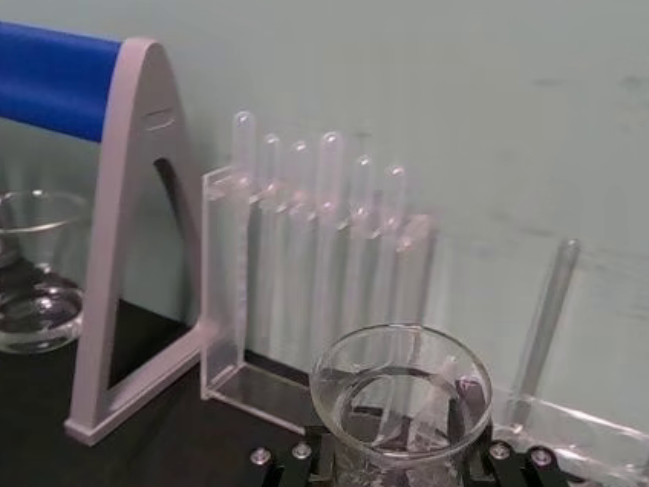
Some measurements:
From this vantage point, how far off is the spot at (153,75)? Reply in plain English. Its depth is about 0.399 m.
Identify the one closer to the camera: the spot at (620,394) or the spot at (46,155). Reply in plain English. That's the spot at (620,394).
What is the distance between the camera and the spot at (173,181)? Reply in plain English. Around 0.456 m.
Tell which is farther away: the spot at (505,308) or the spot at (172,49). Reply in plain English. I think the spot at (172,49).
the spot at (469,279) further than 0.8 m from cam no
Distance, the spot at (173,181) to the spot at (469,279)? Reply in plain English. ~0.229 m
